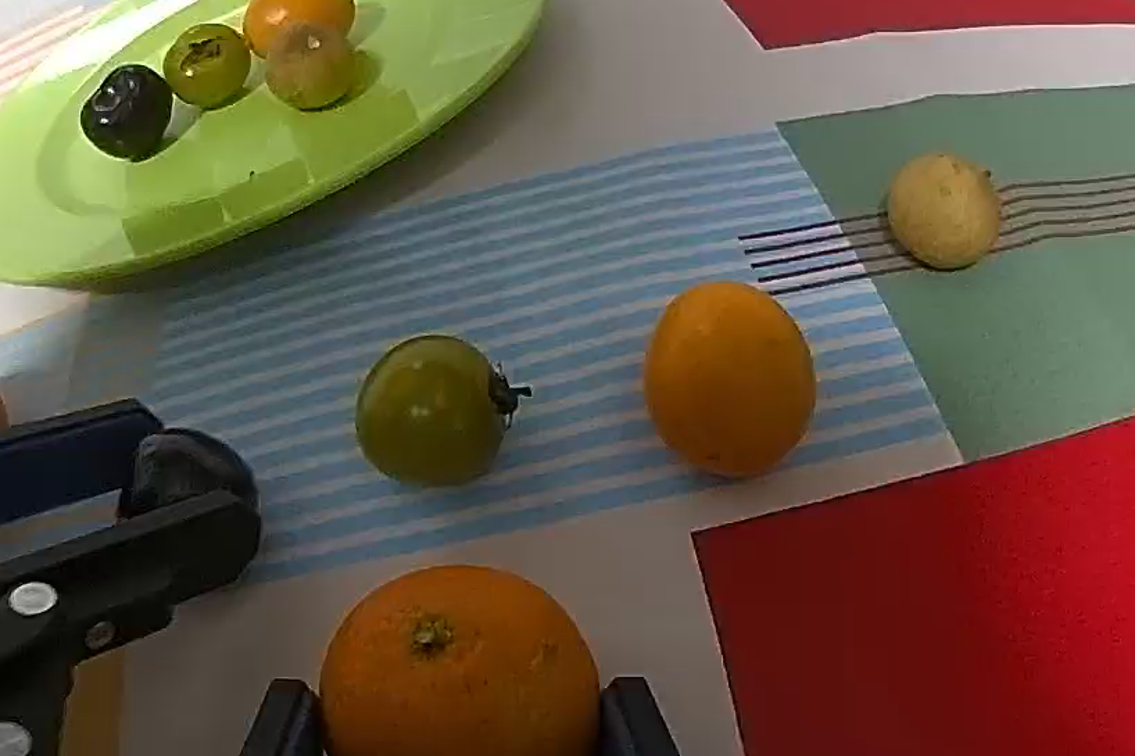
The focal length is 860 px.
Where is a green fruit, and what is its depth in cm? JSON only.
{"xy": [432, 415], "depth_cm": 14.7}
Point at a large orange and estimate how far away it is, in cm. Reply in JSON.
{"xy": [455, 679], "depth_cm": 10.3}
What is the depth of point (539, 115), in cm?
22.2
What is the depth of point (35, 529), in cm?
18.2
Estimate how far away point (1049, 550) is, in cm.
12.6
